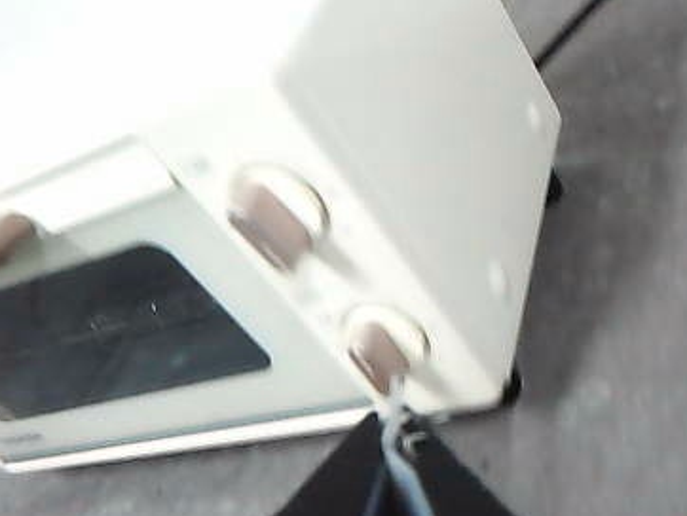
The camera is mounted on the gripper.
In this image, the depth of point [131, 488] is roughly 52.6 cm.
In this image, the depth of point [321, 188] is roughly 30.3 cm.
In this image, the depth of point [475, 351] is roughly 34.8 cm.
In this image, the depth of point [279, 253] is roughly 30.6 cm.
